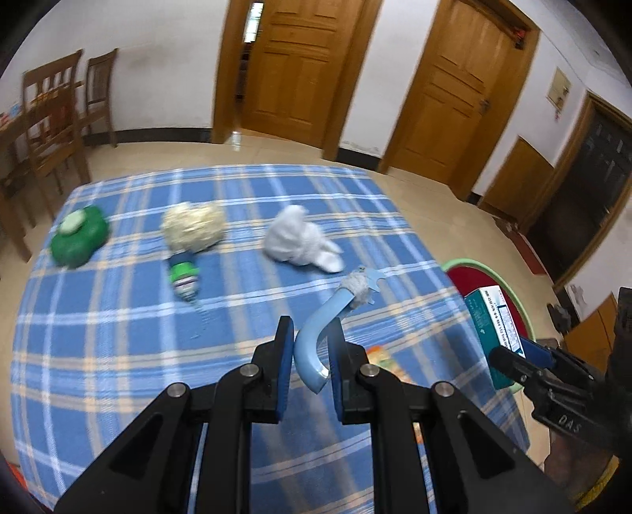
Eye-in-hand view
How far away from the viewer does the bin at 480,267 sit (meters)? 0.373
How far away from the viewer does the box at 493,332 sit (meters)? 0.146
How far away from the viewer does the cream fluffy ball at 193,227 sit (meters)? 0.211
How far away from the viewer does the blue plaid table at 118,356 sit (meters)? 0.147
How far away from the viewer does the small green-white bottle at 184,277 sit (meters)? 0.197
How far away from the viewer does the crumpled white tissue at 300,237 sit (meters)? 0.230
